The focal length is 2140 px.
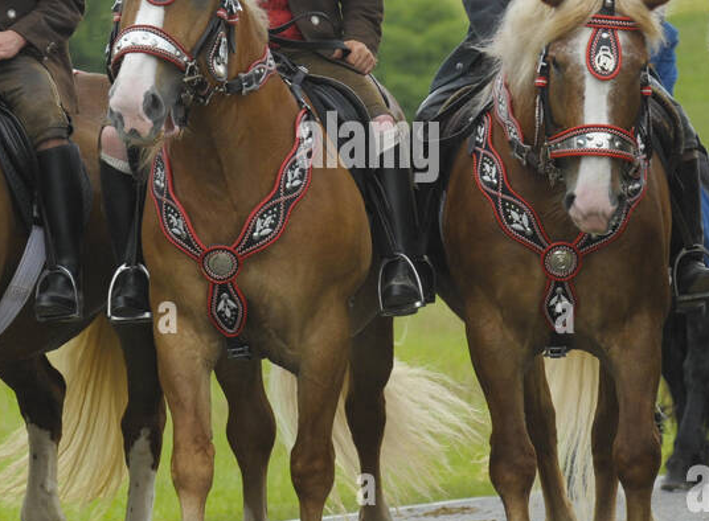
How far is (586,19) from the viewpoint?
8.25m

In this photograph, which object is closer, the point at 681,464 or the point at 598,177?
the point at 598,177

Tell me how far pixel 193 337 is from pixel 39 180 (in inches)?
53.1

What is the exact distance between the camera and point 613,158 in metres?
8.07

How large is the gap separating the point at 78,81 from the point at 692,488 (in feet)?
17.3

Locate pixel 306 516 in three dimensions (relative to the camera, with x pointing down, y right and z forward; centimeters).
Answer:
(105, -20, 881)

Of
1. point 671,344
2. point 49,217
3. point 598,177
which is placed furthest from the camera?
point 671,344

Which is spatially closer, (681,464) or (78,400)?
(78,400)

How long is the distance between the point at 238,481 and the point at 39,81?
743 centimetres

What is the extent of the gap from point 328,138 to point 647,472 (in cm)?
190

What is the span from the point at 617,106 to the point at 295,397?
3373mm

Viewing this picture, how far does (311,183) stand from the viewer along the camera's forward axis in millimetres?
8684

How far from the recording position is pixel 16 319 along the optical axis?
9.53 m

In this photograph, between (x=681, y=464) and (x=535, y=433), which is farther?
(x=681, y=464)

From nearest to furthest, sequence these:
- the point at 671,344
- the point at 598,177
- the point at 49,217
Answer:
the point at 598,177 < the point at 49,217 < the point at 671,344

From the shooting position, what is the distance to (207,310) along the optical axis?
8566 mm

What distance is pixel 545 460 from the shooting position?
9895mm

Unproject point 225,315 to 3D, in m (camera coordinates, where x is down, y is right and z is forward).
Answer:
(0.22, -0.52, 8.57)

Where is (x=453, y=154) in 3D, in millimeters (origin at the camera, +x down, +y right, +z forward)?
(-472, 437, 9481)

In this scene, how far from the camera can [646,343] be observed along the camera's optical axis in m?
8.80

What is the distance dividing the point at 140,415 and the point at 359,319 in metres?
1.40

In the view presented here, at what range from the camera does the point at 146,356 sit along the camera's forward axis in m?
10.1

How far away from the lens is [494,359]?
886cm
